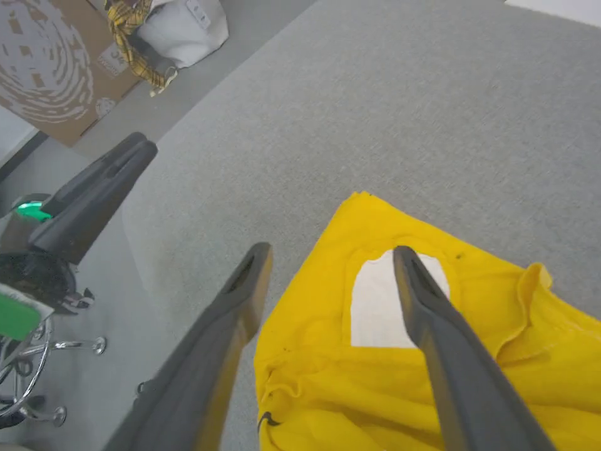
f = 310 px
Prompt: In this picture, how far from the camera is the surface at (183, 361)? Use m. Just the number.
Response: 0.064

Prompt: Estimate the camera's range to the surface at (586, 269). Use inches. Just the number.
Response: 5.9

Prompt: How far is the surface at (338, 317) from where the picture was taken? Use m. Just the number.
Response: 0.196

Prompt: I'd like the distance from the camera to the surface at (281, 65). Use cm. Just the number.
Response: 35.1

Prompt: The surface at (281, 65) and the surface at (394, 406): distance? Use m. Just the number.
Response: 0.345

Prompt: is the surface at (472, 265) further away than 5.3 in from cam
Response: yes

